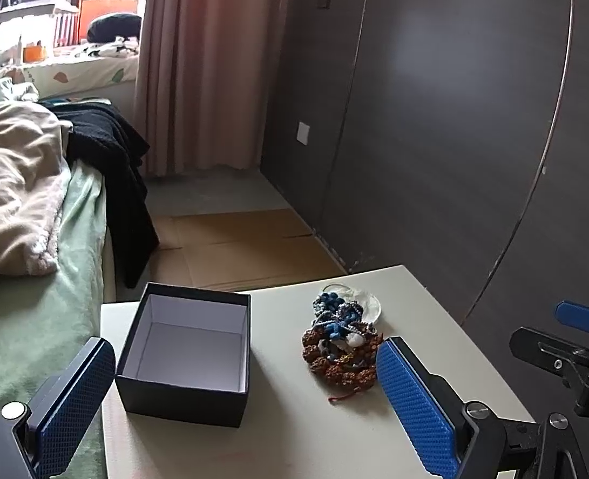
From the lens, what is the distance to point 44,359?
9.50 inches

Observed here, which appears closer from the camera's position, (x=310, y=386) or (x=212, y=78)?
(x=310, y=386)

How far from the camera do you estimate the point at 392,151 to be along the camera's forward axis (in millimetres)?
963

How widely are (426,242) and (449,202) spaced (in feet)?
0.458

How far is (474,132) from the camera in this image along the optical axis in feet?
2.292

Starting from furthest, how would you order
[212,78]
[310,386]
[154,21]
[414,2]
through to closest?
[212,78], [154,21], [414,2], [310,386]

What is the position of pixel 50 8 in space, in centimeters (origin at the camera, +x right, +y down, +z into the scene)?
(-112.8, -116.2, 99.2)

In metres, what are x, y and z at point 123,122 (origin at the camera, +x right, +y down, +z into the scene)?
(-0.597, -0.428, 1.023)

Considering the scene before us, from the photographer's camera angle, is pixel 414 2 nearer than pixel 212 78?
Yes

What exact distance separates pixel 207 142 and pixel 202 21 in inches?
24.46

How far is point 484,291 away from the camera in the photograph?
71.3cm

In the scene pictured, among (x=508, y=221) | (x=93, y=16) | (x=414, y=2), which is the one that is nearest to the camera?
(x=508, y=221)

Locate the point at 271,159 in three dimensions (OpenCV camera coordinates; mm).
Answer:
(-117, -425, 1723)

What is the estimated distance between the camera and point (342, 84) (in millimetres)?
1125

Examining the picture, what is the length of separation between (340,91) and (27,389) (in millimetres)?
1239

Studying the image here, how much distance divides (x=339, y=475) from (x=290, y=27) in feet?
5.442

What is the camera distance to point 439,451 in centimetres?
6.5

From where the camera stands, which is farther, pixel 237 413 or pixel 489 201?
pixel 489 201

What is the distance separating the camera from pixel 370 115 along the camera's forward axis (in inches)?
40.47

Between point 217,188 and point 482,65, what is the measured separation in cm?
131.6

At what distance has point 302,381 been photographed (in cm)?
30.8

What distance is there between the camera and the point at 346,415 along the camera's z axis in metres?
0.283

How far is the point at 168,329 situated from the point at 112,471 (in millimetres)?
164
